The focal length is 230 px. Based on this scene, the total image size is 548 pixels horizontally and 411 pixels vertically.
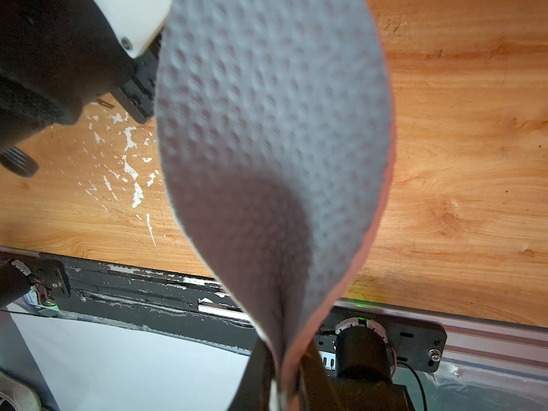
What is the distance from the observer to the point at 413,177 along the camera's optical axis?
229mm

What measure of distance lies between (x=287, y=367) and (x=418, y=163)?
22.2cm

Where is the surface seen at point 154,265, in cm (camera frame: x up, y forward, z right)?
(-8.7, 37.1, -18.4)

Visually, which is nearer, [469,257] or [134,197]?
[469,257]

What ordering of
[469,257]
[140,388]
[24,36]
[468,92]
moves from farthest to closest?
1. [140,388]
2. [469,257]
3. [468,92]
4. [24,36]

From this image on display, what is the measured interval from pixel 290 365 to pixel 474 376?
361 mm

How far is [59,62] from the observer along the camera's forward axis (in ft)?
0.400

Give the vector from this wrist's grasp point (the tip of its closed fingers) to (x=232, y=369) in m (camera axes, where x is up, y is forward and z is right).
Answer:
(-0.214, 0.311, -0.075)

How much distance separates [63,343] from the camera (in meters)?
0.525

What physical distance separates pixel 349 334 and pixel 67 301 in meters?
0.519

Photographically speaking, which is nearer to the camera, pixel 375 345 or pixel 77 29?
pixel 77 29

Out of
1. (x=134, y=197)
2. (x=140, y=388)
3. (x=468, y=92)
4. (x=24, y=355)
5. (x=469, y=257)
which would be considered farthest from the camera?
(x=24, y=355)

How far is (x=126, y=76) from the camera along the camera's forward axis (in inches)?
6.11

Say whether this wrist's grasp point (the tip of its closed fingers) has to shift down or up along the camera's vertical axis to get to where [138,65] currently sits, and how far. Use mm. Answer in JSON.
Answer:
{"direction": "up", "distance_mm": 134}

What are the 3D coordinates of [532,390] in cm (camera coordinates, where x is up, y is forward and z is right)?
(-21.1, 27.1, 31.7)

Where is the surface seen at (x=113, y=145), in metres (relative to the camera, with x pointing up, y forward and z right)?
(0.075, 0.315, -0.211)

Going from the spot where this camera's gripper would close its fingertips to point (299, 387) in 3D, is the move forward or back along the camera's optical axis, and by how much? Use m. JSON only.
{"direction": "back", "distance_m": 0.027}

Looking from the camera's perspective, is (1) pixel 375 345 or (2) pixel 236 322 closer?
(1) pixel 375 345

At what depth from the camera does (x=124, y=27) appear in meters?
0.133

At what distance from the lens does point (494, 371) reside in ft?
0.903

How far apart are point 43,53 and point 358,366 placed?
13.34 inches

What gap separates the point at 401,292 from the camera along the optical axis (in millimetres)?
275

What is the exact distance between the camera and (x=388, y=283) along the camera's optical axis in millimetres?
276

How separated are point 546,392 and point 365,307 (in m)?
0.231

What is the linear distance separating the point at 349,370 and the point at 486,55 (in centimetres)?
31.2

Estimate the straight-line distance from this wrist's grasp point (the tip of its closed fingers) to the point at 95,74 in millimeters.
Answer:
168

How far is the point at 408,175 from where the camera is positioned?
0.753 ft
